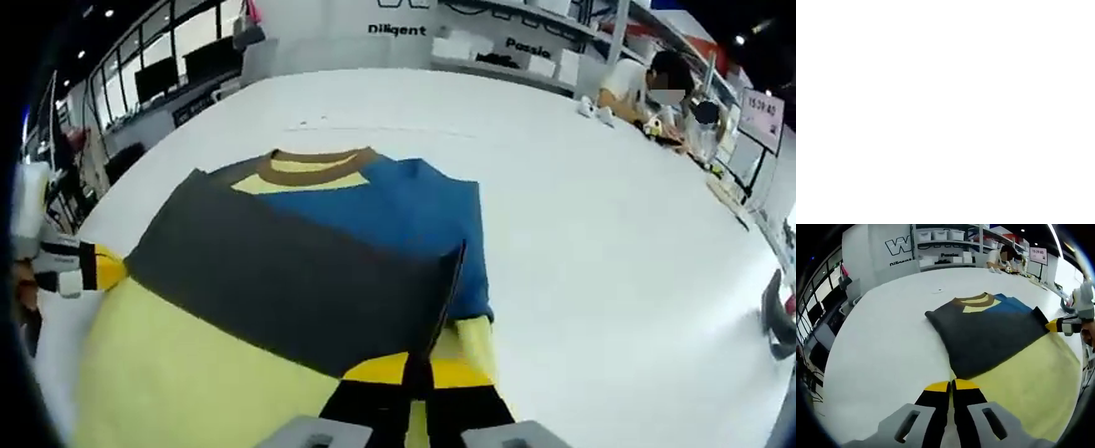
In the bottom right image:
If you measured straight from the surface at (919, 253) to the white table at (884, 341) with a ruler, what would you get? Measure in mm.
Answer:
2543
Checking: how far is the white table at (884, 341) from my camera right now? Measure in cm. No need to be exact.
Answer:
18
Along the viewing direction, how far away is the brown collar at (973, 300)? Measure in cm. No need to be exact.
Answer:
27
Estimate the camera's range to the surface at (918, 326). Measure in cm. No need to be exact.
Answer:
20
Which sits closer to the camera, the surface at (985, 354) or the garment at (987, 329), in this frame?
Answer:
surface at (985, 354)
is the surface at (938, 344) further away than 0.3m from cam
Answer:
no
